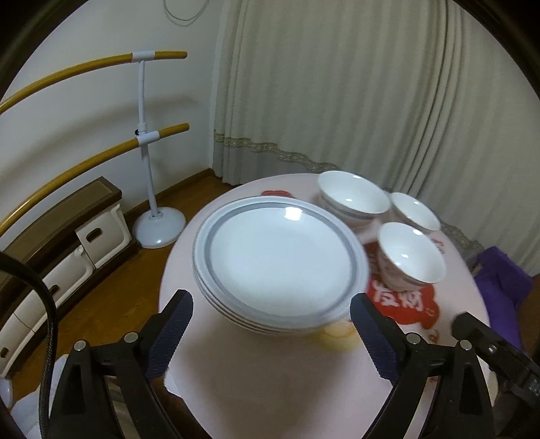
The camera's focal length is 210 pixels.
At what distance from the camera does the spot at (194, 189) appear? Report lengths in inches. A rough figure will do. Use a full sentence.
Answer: The distance between the lens and the spot at (194, 189) is 69in.
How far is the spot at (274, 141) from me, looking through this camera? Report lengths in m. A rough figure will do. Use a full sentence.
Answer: In this image, the depth of the spot at (274, 141) is roughly 1.47m.
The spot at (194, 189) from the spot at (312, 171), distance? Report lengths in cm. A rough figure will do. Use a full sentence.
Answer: Going straight from the spot at (194, 189) to the spot at (312, 171) covers 99cm.
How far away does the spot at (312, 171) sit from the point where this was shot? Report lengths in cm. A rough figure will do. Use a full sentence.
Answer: From the viewpoint of this photo, the spot at (312, 171) is 145cm away.
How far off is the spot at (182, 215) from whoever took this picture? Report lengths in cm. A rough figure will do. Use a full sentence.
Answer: Looking through the camera, the spot at (182, 215) is about 146cm away.
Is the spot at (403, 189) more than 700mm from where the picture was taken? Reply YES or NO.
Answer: YES
